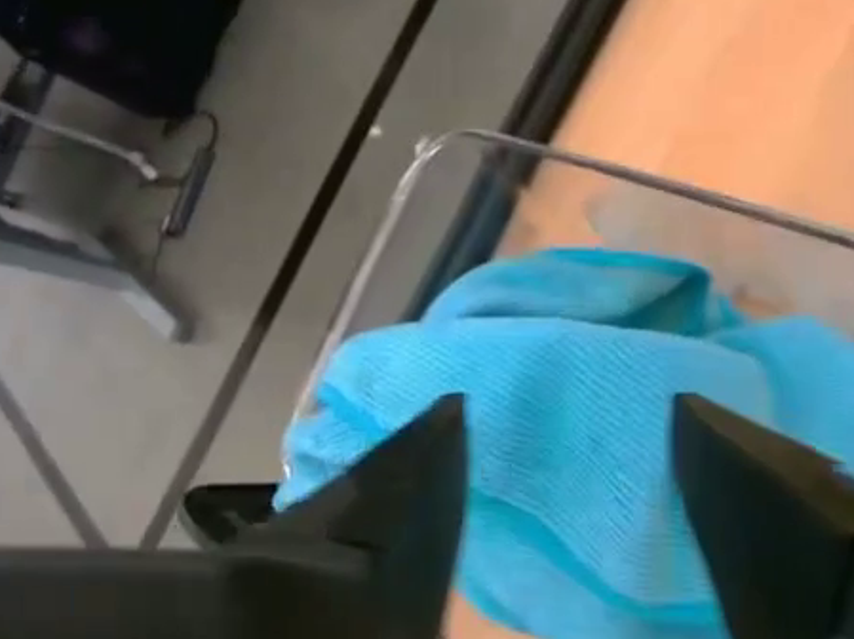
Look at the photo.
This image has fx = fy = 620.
What's the straight-line gap from fingertip to the bright blue towel @ 607,406 in mm?
=> The fingertips are 23 millimetres from the bright blue towel @ 607,406.
